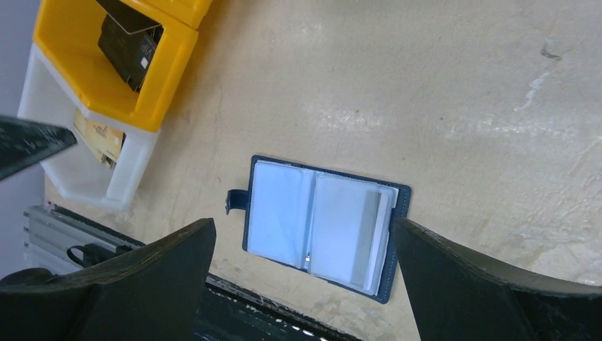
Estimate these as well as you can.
> how much do we shift the wrist sideways to center the fingers on the white bin at pixel [91, 184]
left: 10.4 inches
> depth from camera for the white bin at pixel [91, 184]
about 14.8 inches
